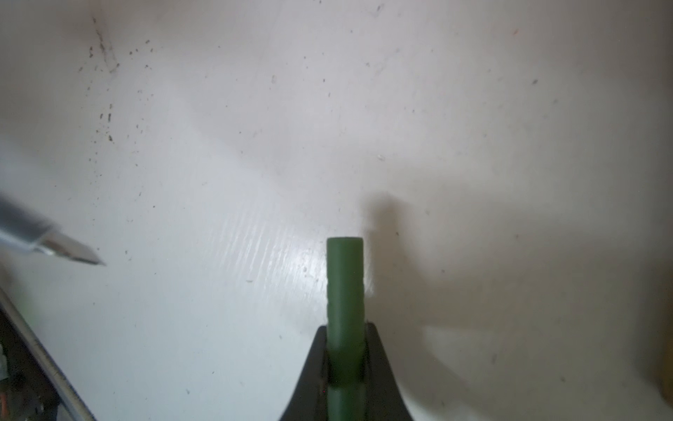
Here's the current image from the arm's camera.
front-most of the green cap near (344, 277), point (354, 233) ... The green cap near (344, 277)
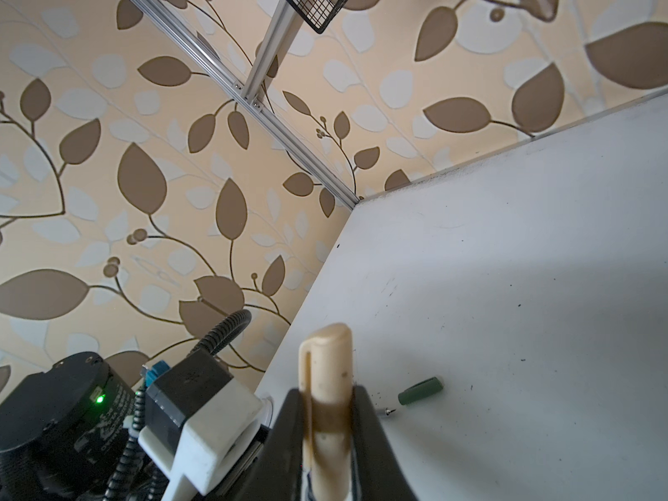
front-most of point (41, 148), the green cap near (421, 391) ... The green cap near (421, 391)
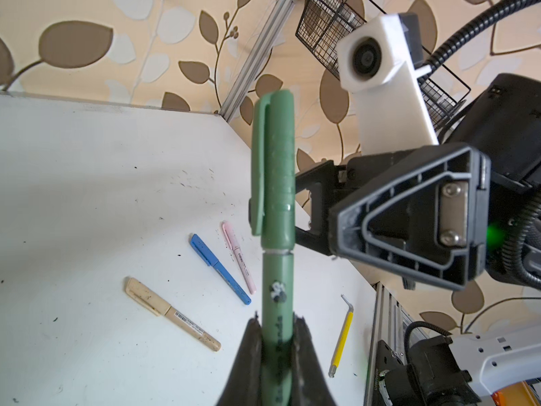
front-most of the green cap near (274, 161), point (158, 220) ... The green cap near (274, 161)
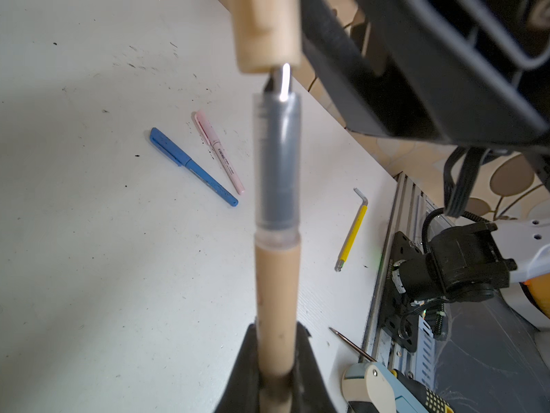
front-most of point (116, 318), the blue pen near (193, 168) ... Point (116, 318)
